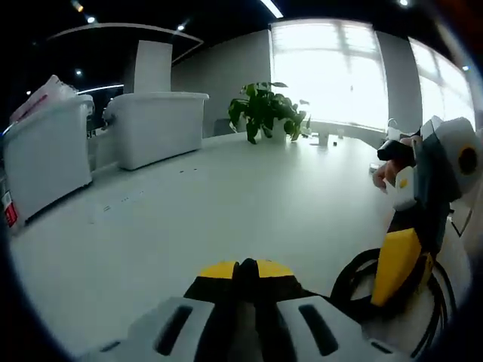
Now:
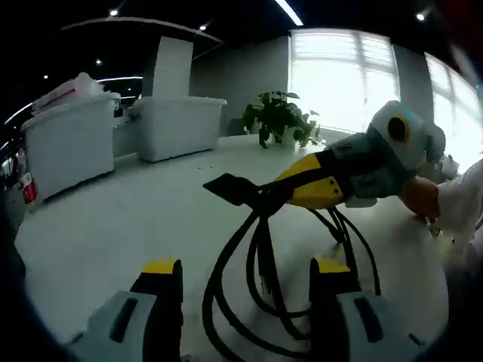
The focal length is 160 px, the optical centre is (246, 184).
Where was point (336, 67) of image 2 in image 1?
[319, 57]
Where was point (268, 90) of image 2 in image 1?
[252, 82]
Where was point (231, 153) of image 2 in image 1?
[218, 151]
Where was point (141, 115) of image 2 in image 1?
[117, 117]
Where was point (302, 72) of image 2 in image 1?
[285, 65]
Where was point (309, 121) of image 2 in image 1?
[298, 112]
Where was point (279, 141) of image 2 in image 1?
[269, 135]
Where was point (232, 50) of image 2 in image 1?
[212, 49]
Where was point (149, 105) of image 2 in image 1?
[124, 104]
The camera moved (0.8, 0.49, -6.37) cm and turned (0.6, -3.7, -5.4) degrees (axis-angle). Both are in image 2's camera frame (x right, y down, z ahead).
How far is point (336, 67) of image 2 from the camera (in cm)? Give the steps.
In image 1: (319, 57)
Lens distortion: too large to triangulate
Depth by eye ≈ 155.0 cm
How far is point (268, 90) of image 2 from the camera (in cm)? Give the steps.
In image 1: (252, 82)
Lens distortion: too large to triangulate
Depth by eye ≈ 231.2 cm
